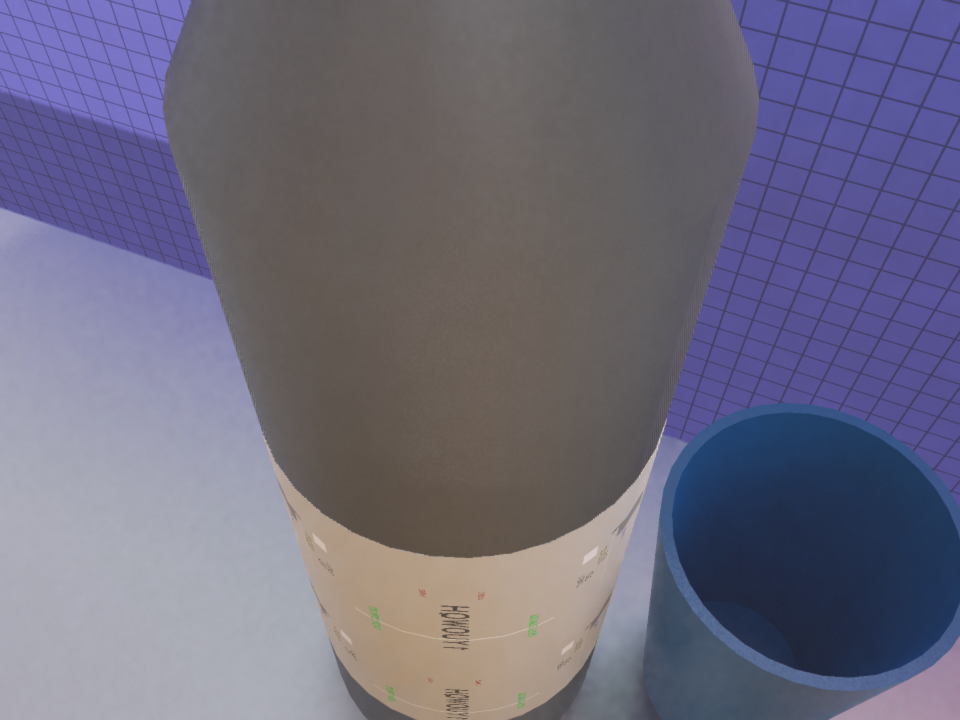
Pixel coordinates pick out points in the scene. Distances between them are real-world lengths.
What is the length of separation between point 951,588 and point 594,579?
0.092 meters

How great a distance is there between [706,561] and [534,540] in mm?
152

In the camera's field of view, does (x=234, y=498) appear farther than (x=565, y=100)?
Yes

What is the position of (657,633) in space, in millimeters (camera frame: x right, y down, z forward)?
(50, 77, 280)

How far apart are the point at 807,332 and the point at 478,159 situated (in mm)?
424

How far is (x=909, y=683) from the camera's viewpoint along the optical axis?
332 millimetres

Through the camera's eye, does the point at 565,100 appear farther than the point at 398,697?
No

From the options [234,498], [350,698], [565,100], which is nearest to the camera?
[565,100]

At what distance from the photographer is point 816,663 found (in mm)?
316

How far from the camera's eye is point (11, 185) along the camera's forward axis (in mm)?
700

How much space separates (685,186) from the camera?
0.128 metres

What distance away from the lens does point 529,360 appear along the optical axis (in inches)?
5.34

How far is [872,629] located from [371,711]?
0.150m

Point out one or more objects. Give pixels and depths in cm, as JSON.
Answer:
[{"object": "cup", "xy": [797, 568], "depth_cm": 31.3}]

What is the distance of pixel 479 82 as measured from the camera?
11.1 centimetres

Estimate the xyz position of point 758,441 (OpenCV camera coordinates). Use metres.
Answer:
(0.077, 0.023, 0.274)

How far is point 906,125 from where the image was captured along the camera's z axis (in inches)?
15.45

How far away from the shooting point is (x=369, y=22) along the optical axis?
0.360 feet
